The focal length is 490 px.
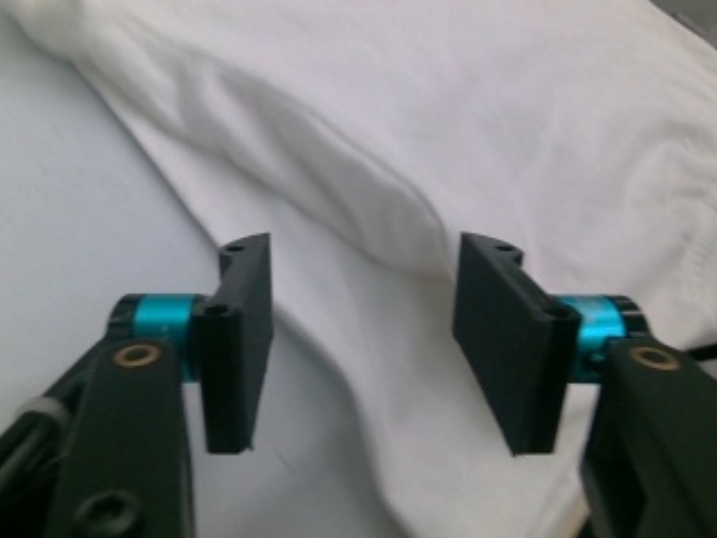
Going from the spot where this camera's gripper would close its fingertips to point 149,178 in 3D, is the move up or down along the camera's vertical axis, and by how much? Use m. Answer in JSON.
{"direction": "up", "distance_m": 0.031}

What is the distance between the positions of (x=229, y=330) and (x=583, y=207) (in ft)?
0.656

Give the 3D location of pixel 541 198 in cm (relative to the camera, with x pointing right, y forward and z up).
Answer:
(7.9, 21.9, 3.1)

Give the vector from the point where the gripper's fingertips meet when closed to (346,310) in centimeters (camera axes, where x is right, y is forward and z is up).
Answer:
(-0.5, 3.5, -1.0)

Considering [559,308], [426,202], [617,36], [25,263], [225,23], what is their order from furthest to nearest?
[617,36] > [225,23] > [426,202] > [25,263] > [559,308]

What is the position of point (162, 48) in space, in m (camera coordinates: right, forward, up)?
(-0.069, 0.166, 0.078)

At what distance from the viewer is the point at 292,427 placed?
122 mm

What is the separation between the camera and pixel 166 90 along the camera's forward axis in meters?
0.164

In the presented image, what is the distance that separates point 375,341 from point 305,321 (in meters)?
0.022

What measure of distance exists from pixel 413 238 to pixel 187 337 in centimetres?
9.4

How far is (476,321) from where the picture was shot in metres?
0.103

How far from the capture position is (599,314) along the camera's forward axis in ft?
0.279

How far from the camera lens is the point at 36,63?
0.520 ft

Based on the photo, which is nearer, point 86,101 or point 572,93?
point 86,101

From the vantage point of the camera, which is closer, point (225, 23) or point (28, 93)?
point (28, 93)

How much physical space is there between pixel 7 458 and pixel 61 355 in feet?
0.195

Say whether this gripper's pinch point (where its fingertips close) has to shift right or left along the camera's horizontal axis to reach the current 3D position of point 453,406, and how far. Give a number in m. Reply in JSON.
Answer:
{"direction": "right", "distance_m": 0.026}

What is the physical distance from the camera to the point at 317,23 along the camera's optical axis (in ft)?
0.771

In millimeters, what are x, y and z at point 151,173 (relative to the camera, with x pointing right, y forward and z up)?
(-66, 150, 30)

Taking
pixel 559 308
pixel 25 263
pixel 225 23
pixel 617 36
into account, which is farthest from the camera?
pixel 617 36

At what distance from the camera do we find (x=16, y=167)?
0.439 ft

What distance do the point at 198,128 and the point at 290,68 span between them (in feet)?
0.177

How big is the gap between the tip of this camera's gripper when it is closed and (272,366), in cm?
3.9

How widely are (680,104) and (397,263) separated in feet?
0.964

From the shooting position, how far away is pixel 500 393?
0.091 metres

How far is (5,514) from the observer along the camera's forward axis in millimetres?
53

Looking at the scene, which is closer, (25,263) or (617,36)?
(25,263)
